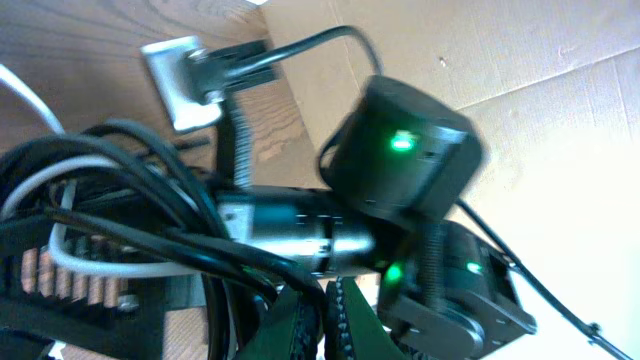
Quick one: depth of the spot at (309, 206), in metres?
0.175 m
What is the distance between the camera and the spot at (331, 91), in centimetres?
82.0 cm
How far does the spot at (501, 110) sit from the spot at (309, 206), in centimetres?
69.5 cm
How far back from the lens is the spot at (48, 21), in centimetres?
33.5 cm
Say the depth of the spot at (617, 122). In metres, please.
0.653 m
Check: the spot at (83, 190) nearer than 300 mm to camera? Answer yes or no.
Yes
